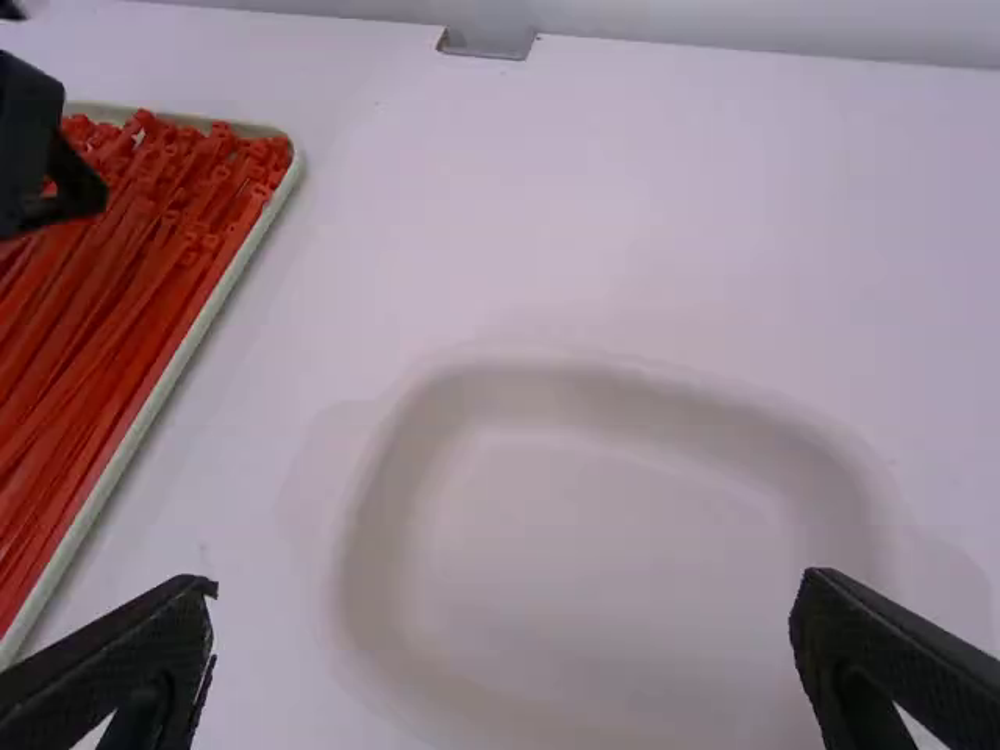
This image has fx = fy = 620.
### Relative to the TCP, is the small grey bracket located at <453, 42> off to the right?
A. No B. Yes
A

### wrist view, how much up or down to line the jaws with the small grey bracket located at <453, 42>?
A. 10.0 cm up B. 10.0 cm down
A

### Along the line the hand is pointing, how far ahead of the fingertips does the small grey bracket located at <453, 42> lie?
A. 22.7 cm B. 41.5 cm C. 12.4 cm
B

